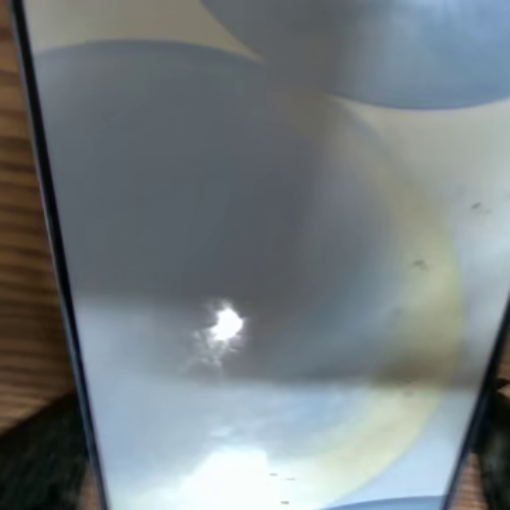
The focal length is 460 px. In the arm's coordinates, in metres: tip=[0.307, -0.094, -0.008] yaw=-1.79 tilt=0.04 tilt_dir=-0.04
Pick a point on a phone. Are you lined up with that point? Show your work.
Phone: at (302, 149)
Spot straight below the gripper: (263, 418)
Gap right in the picture ≈ 0.006 m
Gap up in the picture ≈ 0.057 m
Picture right, in the arm's axes = (cos(yaw), sin(yaw)) = (cos(-1.79), sin(-1.79)) = (-0.217, -0.976)
Picture up, in the arm's axes = (-sin(yaw), cos(yaw)) = (0.976, -0.217)
Move = gap right * picture right + gap up * picture up = 0.006 * (-0.217, -0.976) + 0.057 * (0.976, -0.217) = (0.054, -0.018) m
Target = tip + move = (0.307, -0.094) + (0.054, -0.018) = (0.361, -0.112) m
Distance to move = sqrt(0.054^2 + (-0.018)^2) = 0.057 m
Lined up (within 0.02 m)? 0.057 >= 0.02, so no
